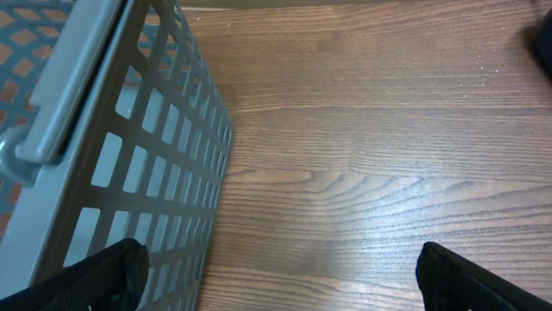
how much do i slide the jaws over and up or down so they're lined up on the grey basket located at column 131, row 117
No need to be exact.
left 7 centimeters, up 3 centimeters
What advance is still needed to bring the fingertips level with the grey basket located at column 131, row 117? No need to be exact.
6 centimeters
